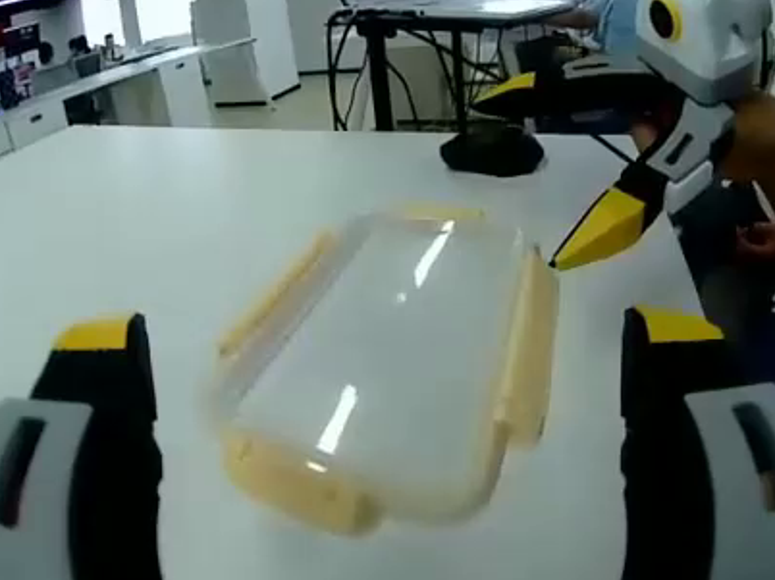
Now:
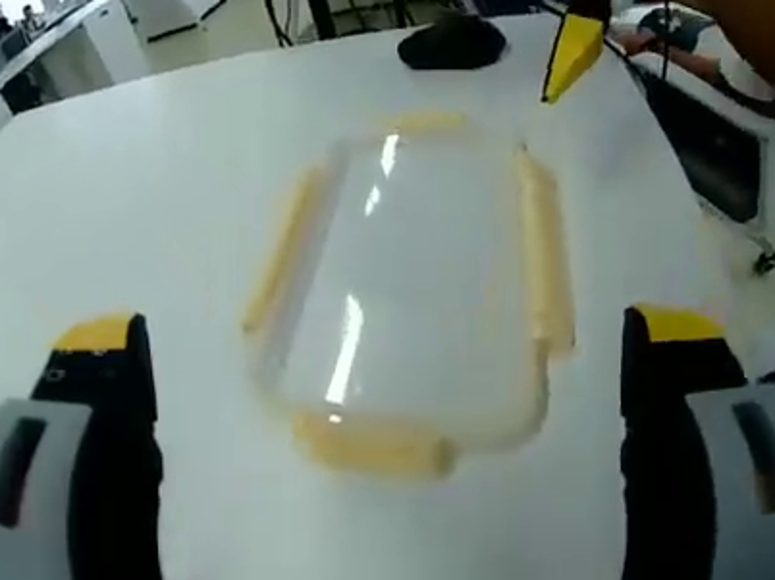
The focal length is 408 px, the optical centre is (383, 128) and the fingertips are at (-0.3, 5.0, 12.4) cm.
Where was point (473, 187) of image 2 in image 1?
[476, 278]
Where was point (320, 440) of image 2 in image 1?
[256, 465]
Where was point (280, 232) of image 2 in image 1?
[283, 274]
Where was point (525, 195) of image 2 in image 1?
[523, 291]
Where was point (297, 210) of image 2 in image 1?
[304, 264]
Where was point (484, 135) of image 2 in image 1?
[499, 234]
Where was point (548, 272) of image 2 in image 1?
[527, 362]
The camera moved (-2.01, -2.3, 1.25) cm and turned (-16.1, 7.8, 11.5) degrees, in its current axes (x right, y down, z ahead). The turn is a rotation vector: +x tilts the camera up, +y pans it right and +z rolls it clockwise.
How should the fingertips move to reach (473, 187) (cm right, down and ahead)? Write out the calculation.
Match in image 1: (476, 278)
Lens distortion: too large to triangulate
Depth ≈ 24.1 cm
Right of the camera = (x − centre x) × depth ÷ focal length = (473 − 383) × 24.1 ÷ 408 = 5.3 cm
Down from the camera = (y − centre y) × depth ÷ focal length = (187 − 128) × 24.1 ÷ 408 = 3.5 cm
Offset = (right, down, depth) − fingertips = (5.3, 3.5, 24.1) − (-0.3, 5.0, 12.4) = (5.6, -1.5, 11.7) cm
Between the fingers? no
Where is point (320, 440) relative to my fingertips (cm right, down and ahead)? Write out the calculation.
Match in image 1: (256, 465)
Lens distortion: too large to triangulate
Depth ≈ 13.4 cm
Right of the camera ≈ -2.7 cm
Down from the camera ≈ 13.2 cm
Offset = (right, down, depth) − fingertips = (-2.7, 13.2, 13.4) − (-0.3, 5.0, 12.4) = (-2.4, 8.2, 1.0) cm
Between the fingers? no
